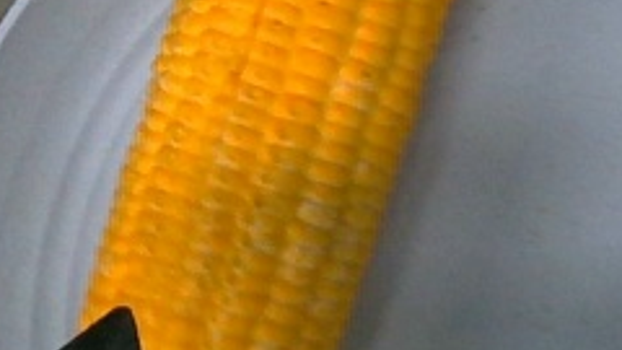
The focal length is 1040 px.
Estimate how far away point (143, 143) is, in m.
0.179
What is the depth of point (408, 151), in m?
0.210
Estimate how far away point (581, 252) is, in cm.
20.2
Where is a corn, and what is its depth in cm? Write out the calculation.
Position in the image: (283, 198)
Opposite edges: (120, 187), (364, 267)
Apparent span = sqrt((364 - 120)^2 + (267 - 187)^2) = 257 px
Physical span: about 4.5 cm
Distance = focal length * physical span / apparent span = 1040 * 4.5 / 257 = 18.2 cm
